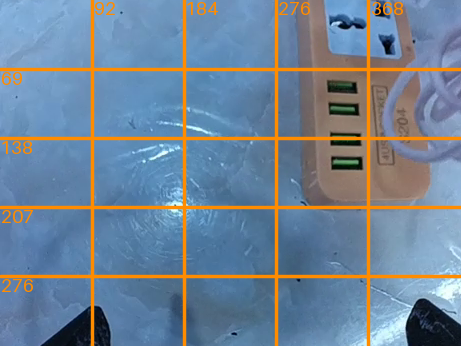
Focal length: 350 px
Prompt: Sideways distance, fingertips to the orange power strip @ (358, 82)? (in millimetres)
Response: 42 millimeters right.

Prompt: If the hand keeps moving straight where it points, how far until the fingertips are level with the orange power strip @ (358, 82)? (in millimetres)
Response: 75 millimeters.

